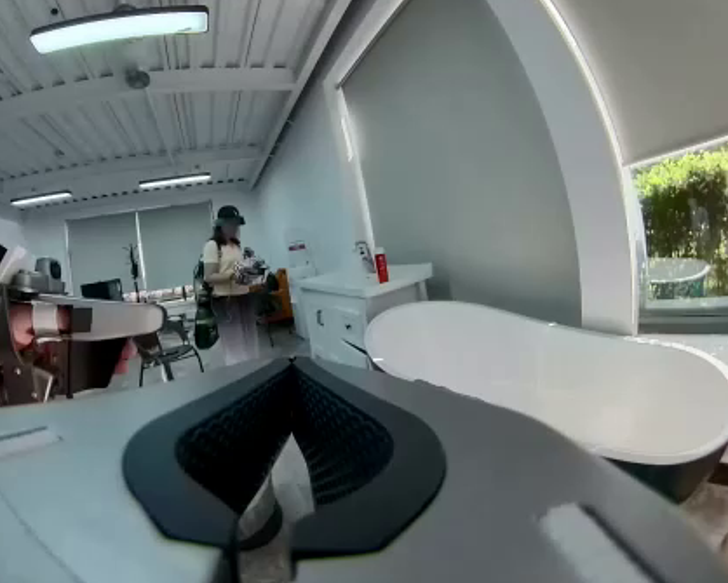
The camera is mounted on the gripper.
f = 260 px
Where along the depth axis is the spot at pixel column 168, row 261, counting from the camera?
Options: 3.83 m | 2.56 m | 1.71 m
3.83 m
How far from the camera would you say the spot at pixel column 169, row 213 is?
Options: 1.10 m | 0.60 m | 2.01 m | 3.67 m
3.67 m
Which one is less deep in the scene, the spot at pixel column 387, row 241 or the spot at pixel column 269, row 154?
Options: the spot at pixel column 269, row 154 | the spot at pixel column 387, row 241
the spot at pixel column 387, row 241
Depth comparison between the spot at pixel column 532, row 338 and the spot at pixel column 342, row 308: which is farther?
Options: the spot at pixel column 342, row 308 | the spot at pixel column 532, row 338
the spot at pixel column 342, row 308
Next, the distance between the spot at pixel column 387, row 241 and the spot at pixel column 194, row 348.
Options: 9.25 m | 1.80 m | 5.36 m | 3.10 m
1.80 m
